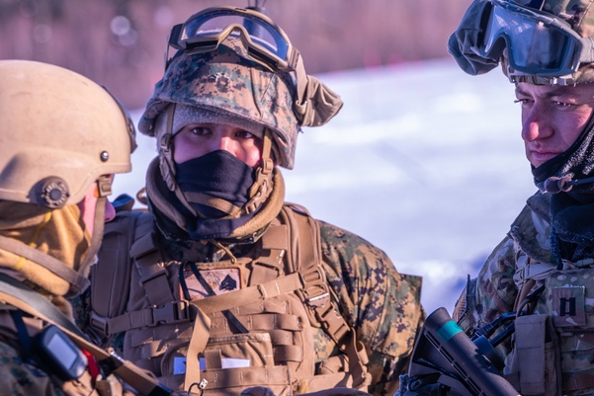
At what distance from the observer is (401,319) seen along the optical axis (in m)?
8.22

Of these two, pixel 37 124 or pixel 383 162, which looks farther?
pixel 383 162

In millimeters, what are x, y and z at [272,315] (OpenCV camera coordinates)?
(-91, 435, 8031)

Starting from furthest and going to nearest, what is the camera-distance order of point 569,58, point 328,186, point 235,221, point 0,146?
point 328,186 > point 235,221 > point 569,58 > point 0,146

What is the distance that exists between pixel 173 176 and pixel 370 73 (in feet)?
58.9

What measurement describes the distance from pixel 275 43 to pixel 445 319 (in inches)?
91.8

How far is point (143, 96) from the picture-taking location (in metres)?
23.5

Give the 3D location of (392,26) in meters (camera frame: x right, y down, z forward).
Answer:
(1.12, -2.01, 25.38)

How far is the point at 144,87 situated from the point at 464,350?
17.2 meters

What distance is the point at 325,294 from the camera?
8.16 m

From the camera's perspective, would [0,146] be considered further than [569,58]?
No

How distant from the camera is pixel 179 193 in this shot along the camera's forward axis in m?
8.16

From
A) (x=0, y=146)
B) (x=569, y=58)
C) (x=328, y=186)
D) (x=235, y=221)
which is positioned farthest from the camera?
(x=328, y=186)

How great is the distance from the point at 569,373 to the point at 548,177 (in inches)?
24.4

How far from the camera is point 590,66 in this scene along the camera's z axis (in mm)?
6692

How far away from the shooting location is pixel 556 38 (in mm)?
6673

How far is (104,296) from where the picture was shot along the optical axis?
812cm

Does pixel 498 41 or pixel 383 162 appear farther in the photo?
pixel 383 162

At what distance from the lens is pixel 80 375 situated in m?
4.71

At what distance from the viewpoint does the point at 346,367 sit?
27.1 ft

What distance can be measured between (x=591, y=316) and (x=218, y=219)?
6.36 feet

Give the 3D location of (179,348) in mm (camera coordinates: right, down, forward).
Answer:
(-426, 545, 7890)

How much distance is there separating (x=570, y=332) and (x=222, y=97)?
2013 millimetres
